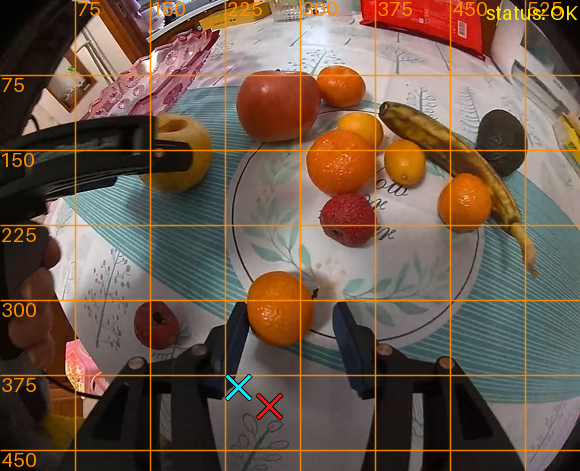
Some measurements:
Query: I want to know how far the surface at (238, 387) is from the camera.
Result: about 12.1 cm
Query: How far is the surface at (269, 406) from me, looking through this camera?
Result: about 11.5 cm
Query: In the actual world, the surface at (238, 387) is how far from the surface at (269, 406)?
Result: about 2.4 cm
